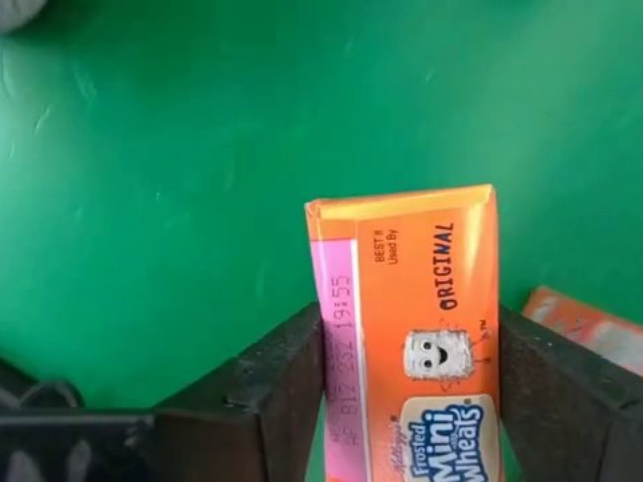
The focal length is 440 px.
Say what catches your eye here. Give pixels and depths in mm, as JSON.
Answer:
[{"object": "orange box", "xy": [410, 334], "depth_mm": 90}]

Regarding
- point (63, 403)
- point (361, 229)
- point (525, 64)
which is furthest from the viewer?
point (63, 403)

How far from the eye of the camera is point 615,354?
13.1 centimetres

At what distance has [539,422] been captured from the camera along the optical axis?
0.073 m

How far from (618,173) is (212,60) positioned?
234 millimetres

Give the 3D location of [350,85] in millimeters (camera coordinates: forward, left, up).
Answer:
(241, -16, 87)

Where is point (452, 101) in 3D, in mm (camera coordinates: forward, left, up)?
(233, -72, 77)

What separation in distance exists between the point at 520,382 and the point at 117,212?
0.795ft

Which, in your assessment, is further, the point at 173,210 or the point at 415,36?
the point at 173,210

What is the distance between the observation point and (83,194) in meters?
0.263

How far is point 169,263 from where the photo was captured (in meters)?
0.258

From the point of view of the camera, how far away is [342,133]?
242 mm

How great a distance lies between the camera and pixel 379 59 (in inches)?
9.37

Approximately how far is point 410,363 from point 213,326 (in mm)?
186

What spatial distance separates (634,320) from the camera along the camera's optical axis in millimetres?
225

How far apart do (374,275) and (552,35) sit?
213 millimetres

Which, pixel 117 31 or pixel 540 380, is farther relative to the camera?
pixel 117 31

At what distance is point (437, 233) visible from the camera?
0.289 ft
